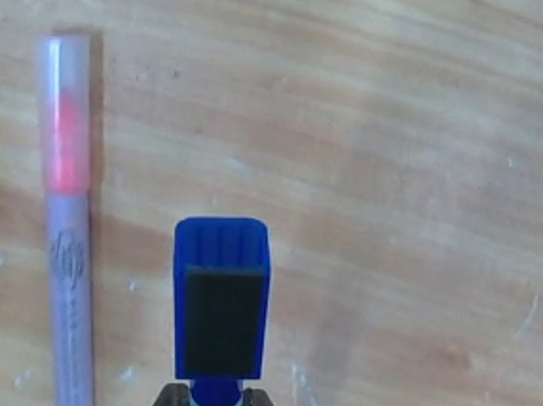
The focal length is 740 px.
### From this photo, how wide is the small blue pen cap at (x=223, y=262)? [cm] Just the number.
1.2

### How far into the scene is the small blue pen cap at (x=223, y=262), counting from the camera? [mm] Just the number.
100

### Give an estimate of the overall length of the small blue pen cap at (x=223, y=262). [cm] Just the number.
2.4

